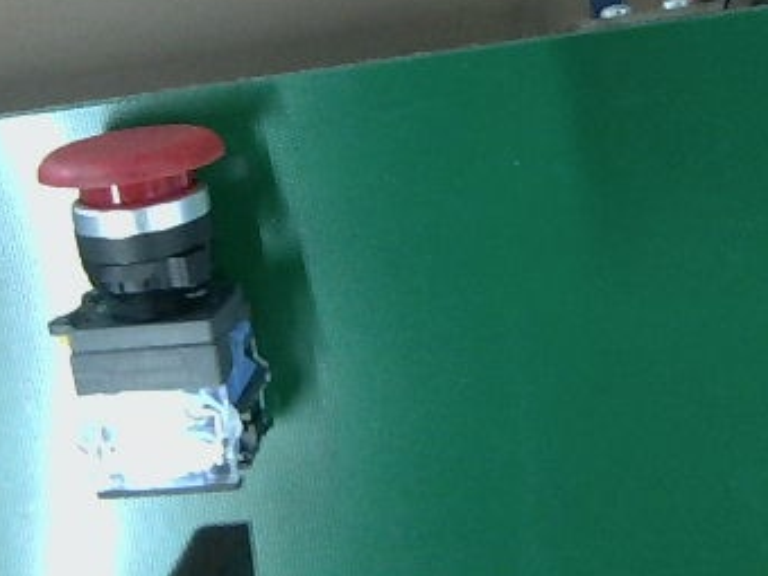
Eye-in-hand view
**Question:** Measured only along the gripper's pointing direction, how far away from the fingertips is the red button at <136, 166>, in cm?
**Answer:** approx. 7.6 centimetres

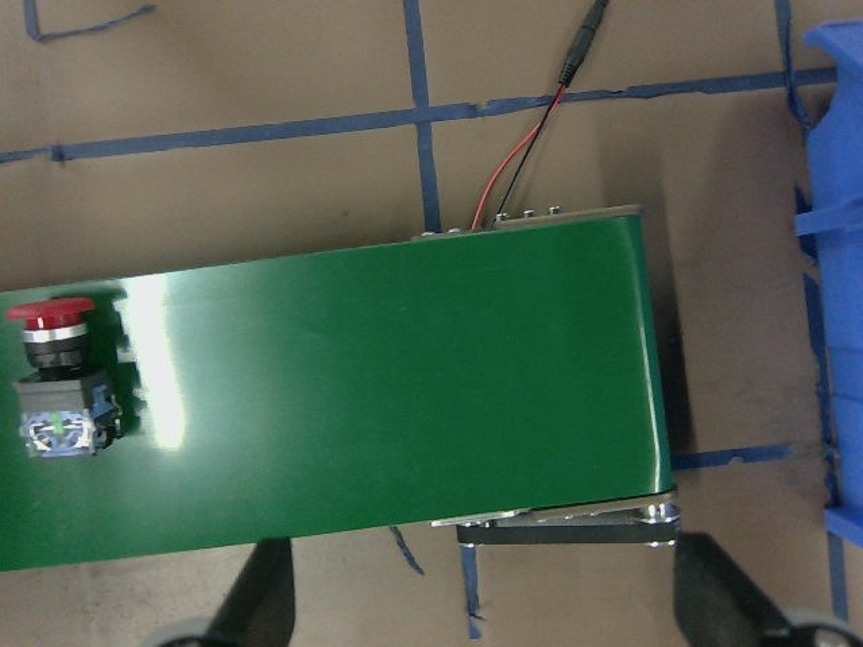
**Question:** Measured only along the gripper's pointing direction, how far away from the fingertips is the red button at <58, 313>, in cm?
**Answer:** approx. 17.2 centimetres

